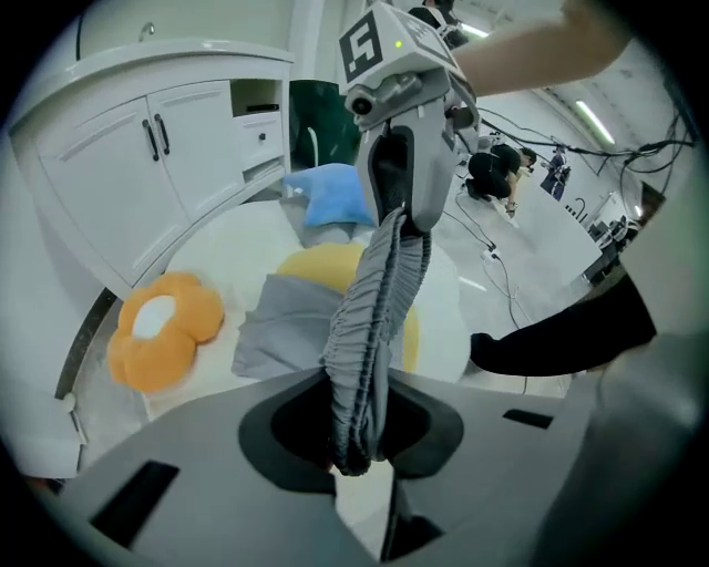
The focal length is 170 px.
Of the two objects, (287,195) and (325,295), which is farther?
(287,195)

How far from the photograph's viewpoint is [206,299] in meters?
0.283

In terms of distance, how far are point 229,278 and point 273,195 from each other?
0.823 metres

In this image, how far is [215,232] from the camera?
1.420ft

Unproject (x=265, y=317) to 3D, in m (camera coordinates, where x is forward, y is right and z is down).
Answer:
(0.291, -0.166, 0.061)

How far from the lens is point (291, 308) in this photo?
302 millimetres

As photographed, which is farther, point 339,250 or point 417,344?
point 339,250

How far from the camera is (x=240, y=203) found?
2.020 ft

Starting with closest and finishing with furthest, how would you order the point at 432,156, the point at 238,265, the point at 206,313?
the point at 432,156
the point at 206,313
the point at 238,265

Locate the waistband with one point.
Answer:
(371, 322)

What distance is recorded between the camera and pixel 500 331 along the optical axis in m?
0.657

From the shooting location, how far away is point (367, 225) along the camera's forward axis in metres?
0.490

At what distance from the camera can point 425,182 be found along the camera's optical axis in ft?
0.298

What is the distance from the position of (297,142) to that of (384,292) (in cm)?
159.9

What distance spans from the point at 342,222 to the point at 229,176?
51.0 cm

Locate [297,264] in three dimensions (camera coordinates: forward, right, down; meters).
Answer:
(0.373, -0.129, -0.048)

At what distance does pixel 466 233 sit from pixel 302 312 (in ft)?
4.119

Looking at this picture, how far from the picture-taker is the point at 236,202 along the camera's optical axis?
1.935 ft

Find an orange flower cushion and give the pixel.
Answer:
[164, 329]
